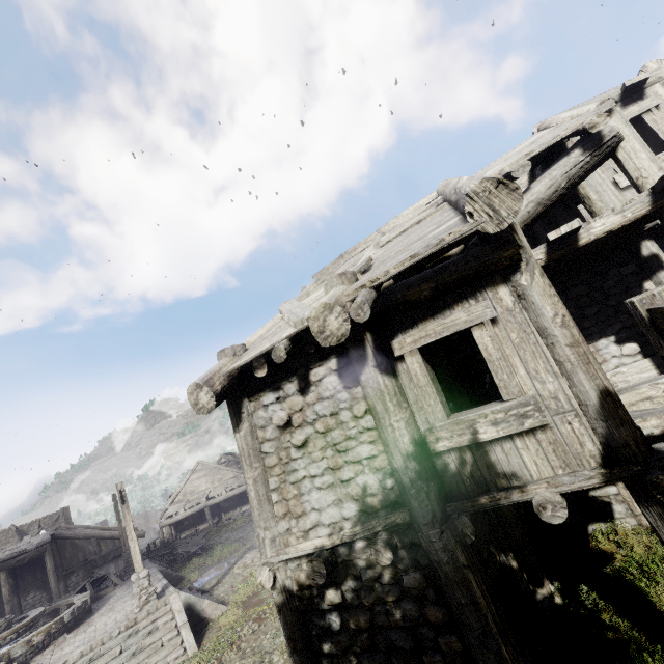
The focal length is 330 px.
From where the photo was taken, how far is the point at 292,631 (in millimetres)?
4738

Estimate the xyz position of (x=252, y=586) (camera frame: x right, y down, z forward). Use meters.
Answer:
(-3.44, 11.03, 14.38)

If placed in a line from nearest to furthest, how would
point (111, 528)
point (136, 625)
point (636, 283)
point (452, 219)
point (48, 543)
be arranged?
point (452, 219), point (636, 283), point (136, 625), point (48, 543), point (111, 528)

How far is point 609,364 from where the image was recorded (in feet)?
23.4

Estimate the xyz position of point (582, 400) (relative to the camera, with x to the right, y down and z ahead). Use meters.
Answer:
(2.67, 0.74, 3.54)

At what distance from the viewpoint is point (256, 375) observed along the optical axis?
5199 mm

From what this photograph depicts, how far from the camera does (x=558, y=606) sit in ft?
20.4

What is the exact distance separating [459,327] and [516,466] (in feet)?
5.66

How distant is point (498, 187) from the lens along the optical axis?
341 cm

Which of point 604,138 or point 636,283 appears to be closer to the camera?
point 604,138

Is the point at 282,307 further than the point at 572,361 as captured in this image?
Yes

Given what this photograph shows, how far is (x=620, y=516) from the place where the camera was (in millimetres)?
6930

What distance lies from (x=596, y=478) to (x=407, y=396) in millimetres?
2103

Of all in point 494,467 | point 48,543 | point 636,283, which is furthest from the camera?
point 48,543

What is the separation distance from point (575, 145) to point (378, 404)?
18.5 feet

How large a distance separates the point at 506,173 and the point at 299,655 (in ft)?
27.8

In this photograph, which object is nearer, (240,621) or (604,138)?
(604,138)

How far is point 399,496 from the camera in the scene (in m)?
4.30

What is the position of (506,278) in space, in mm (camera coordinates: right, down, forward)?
(2106, -644, 4000)

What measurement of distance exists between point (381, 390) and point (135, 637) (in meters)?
14.2

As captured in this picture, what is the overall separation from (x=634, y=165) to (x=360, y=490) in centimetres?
668

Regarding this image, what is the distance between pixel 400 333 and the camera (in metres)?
4.64

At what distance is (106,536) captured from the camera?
1062 inches
